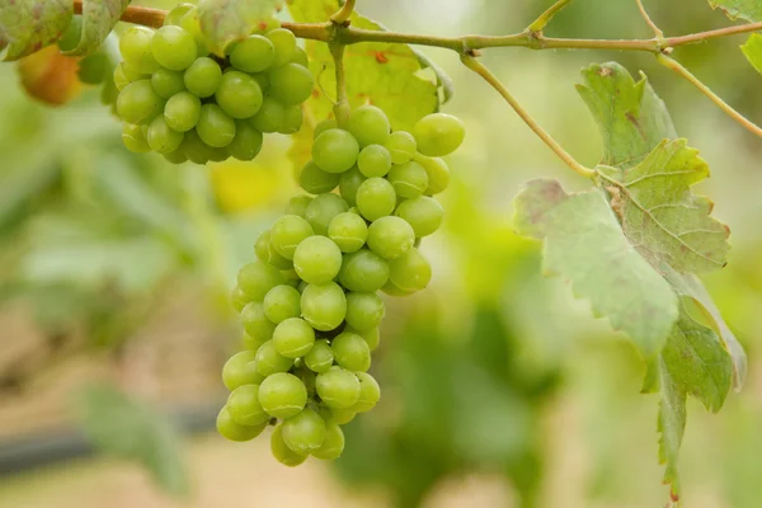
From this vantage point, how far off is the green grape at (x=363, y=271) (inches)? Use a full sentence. The distance from the camera to the green grape at (x=363, y=271) is 17.4 inches.
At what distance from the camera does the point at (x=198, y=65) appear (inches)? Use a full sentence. The distance from the camera to the point at (x=198, y=65) is 17.1 inches.
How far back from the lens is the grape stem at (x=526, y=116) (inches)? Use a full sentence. The grape stem at (x=526, y=116) appears at a camera distance of 18.7 inches.
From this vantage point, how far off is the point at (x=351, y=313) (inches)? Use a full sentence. The image puts the point at (x=351, y=313) at a depth of 17.5 inches.
